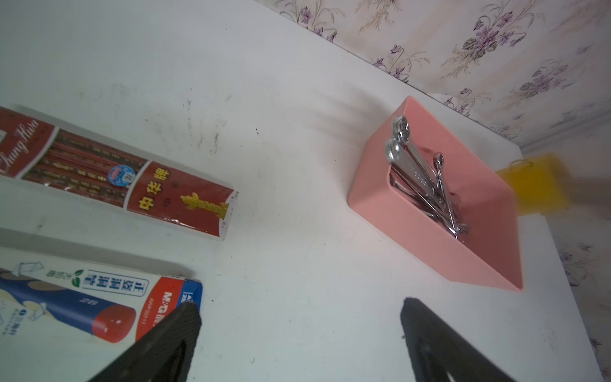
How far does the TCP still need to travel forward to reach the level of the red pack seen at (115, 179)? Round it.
12 centimetres
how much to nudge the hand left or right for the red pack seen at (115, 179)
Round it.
left by 17 centimetres
